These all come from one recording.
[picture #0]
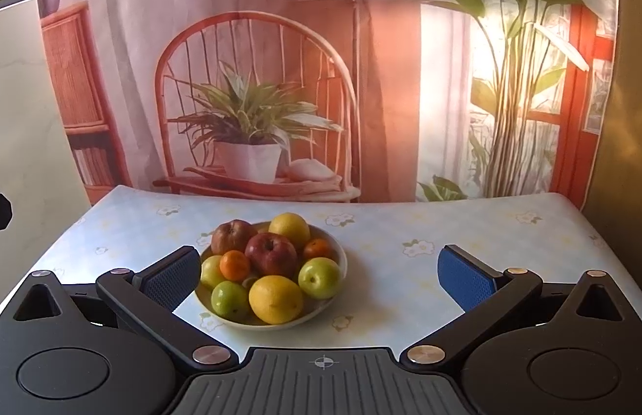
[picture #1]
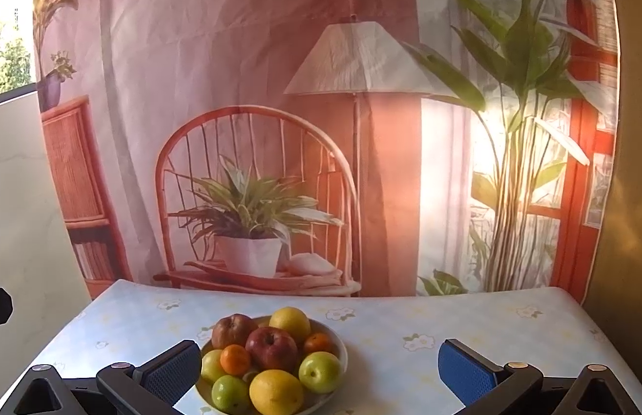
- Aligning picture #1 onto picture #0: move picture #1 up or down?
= up
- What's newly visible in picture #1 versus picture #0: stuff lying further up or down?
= up
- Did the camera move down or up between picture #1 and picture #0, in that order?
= down
